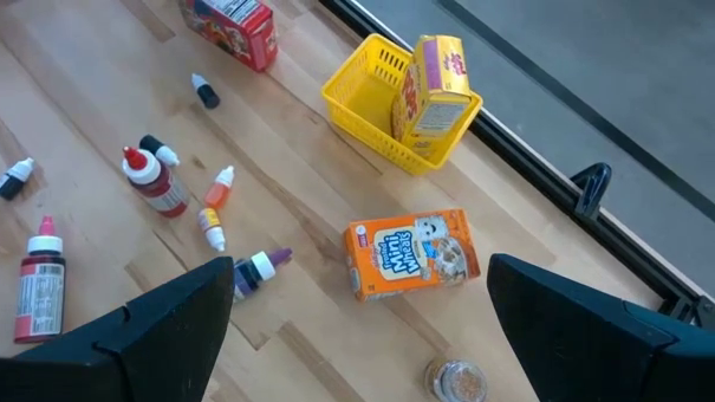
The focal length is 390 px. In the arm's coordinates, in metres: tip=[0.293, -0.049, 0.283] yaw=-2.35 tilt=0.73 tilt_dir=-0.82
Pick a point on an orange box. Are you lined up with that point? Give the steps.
Orange box: pixel (414, 252)
Where the gripper would land if it went straight down: (335, 333)
Error right in the picture ≈ 0.076 m
Error up in the picture ≈ 0.074 m
Picture right, in the arm's axes = (cos(yaw), sin(yaw)) = (cos(-2.35), sin(-2.35)) = (-0.703, -0.711)
Picture up, in the arm's axes = (-sin(yaw), cos(yaw)) = (0.711, -0.703)
Move = error right × picture right + error up × picture up = 0.076 × (-0.703, -0.711) + 0.074 × (0.711, -0.703) = (-0.001, -0.106) m
Target = tip + move = (0.293, -0.049) + (-0.001, -0.106) = (0.292, -0.155) m
Distance to move = √((-0.001)² + (-0.106)²) = 0.106 m
Lined up (within 0.02 m)? 0.106 ≥ 0.02, so no
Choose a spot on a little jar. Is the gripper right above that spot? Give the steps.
Little jar: pixel (456, 381)
Where the gripper would land if it went straight down: (335, 333)
Error right in the picture ≈ 0.103 m
Error up in the picture ≈ -0.042 m
Picture right, in the arm's axes = (cos(yaw), sin(yaw)) = (cos(-2.35), sin(-2.35)) = (-0.703, -0.711)
Picture up, in the arm's axes = (-sin(yaw), cos(yaw)) = (0.711, -0.703)
Move = error right × picture right + error up × picture up = 0.103 × (-0.703, -0.711) + (-0.042) × (0.711, -0.703) = (-0.102, -0.044) m
Target = tip + move = (0.293, -0.049) + (-0.102, -0.044) = (0.191, -0.093) m
Distance to move = √((-0.102)² + (-0.044)²) = 0.111 m
Lined up (within 0.02 m)? 0.111 ≥ 0.02, so no
